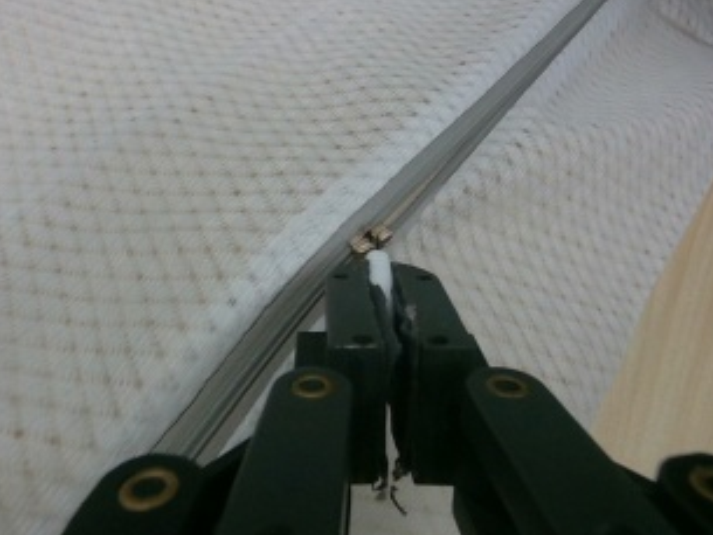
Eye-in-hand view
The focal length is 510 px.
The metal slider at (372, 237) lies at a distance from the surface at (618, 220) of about 4.1 inches.
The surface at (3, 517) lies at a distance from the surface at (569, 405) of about 5.9 inches.
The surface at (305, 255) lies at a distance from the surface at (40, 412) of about 2.9 inches.
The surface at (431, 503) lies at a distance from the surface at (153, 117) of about 5.4 inches.
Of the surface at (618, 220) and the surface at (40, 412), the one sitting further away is the surface at (618, 220).
